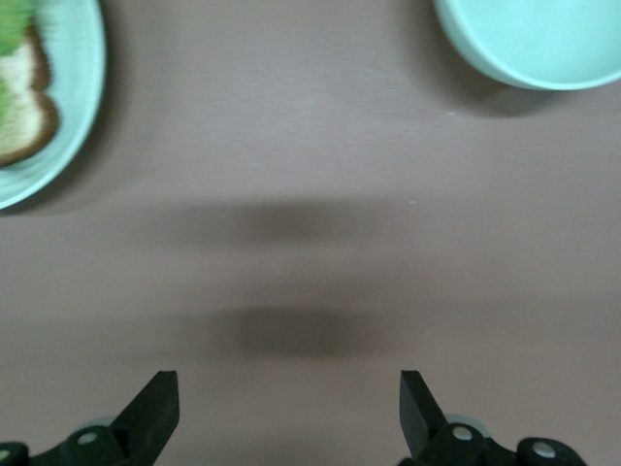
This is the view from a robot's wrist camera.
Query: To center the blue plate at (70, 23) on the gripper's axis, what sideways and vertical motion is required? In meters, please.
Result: left by 0.132; up by 0.182
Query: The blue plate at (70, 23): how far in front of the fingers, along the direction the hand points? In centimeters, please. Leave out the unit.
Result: 7.0
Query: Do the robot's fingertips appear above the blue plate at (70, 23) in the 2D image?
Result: no
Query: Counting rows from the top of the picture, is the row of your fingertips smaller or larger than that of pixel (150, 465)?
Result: smaller
